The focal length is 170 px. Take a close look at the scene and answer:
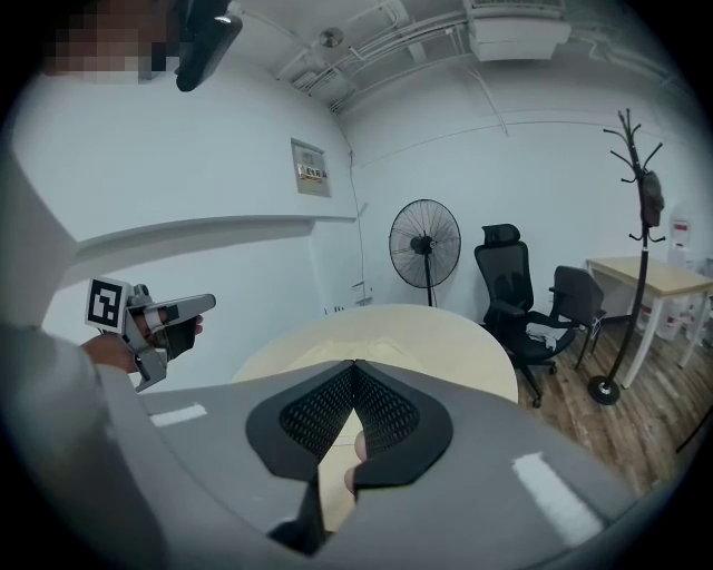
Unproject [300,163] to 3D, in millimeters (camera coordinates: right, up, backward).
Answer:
(-505, 1002, -1254)

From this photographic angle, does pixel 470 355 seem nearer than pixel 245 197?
Yes

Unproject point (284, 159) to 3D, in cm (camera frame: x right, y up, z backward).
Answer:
(-58.1, 93.4, -110.3)

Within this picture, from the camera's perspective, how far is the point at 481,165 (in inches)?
46.47

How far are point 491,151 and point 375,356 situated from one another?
1942 millimetres

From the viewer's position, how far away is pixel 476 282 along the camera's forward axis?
1.49 meters

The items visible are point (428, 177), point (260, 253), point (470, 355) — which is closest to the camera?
point (470, 355)

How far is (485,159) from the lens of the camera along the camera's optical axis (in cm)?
114.8

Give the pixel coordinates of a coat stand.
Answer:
(643, 265)

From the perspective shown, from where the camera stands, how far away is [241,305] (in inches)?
37.91

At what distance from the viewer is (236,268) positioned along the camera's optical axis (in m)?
0.95

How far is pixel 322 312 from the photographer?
5.201 feet

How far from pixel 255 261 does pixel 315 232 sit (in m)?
0.60

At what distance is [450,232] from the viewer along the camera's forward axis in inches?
54.26

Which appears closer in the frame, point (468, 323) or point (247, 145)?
point (468, 323)

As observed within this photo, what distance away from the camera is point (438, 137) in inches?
50.91

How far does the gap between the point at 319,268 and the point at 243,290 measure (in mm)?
703

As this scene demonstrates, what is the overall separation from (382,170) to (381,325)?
170.0 centimetres

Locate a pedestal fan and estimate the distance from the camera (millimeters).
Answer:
(423, 245), 1363 millimeters

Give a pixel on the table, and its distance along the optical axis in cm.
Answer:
[446, 333], 57.7 cm
